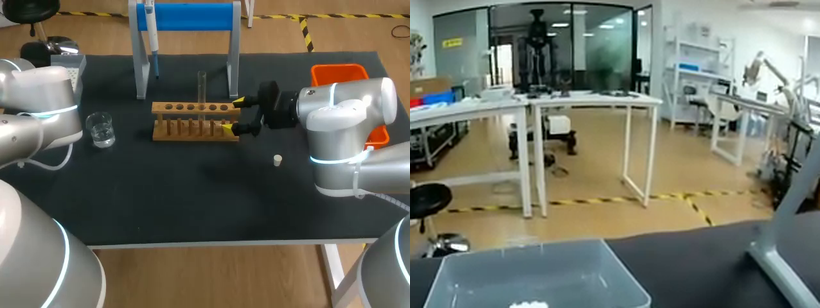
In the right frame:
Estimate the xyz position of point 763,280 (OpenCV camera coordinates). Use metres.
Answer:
(0.162, 0.117, 0.245)

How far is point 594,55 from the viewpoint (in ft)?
18.15

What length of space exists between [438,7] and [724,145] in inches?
219.16

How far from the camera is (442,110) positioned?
1300mm

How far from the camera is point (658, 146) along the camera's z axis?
11.167 ft

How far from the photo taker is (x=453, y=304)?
16.3 cm

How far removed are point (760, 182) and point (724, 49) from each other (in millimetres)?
2933

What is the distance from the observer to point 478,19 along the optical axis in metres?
4.65

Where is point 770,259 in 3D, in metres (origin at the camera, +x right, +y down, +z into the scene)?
(0.173, 0.099, 0.258)

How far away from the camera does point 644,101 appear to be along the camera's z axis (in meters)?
1.64

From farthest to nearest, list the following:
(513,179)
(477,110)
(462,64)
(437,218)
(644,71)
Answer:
(644,71) → (462,64) → (513,179) → (437,218) → (477,110)

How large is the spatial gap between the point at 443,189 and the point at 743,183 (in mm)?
2517

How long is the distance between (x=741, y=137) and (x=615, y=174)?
158.2cm

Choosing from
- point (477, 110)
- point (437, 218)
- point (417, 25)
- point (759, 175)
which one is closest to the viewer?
point (477, 110)

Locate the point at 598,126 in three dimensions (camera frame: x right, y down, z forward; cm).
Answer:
(-22.3, -40.2, 415.1)

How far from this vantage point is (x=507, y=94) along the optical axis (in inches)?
57.95

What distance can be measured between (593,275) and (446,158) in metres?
3.16

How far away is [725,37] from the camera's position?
4.57 meters

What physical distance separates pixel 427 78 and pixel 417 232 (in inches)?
67.21

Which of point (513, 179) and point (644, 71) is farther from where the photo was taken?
point (644, 71)

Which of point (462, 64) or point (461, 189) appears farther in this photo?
point (462, 64)

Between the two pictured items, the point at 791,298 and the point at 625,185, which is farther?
the point at 625,185

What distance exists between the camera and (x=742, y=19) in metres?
4.53
